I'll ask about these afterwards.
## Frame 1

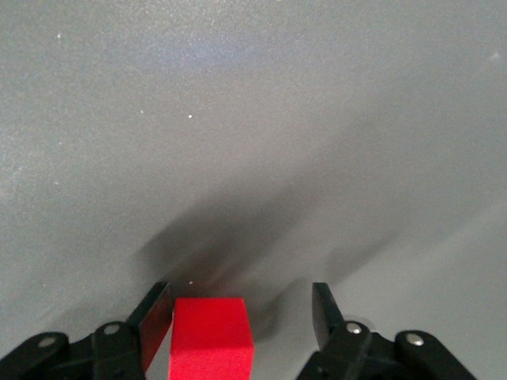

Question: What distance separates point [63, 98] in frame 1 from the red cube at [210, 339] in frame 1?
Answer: The red cube at [210, 339] in frame 1 lies at a distance from point [63, 98] in frame 1 of about 11.2 centimeters.

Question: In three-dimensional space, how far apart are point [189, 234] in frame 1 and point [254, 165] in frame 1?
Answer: Going straight from point [189, 234] in frame 1 to point [254, 165] in frame 1 covers 4.5 centimeters.

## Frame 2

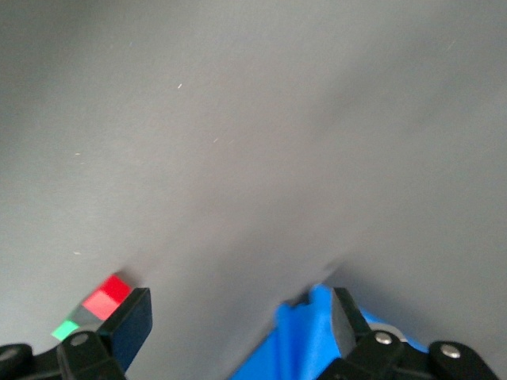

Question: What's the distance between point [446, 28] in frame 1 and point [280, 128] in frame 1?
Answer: distance from point [446, 28] in frame 1 to point [280, 128] in frame 1 is roughly 9.3 centimeters

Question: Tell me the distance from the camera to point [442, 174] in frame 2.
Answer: The depth of point [442, 174] in frame 2 is 36.9 centimeters.

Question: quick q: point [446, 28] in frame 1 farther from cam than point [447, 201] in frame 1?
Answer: no

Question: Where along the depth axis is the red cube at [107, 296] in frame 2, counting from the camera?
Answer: The photo places the red cube at [107, 296] in frame 2 at a depth of 38.4 centimeters.

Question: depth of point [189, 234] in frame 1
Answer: From the lens, point [189, 234] in frame 1 is about 14.5 centimeters away.

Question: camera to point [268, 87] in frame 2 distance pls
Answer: The estimated depth of point [268, 87] in frame 2 from the camera is 33.6 centimeters.

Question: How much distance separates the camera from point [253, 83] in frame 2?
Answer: From where the picture was taken, point [253, 83] in frame 2 is about 33.5 centimeters away.

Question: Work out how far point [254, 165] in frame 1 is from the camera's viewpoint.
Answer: Relative to the camera, point [254, 165] in frame 1 sits at a depth of 14.3 centimeters.

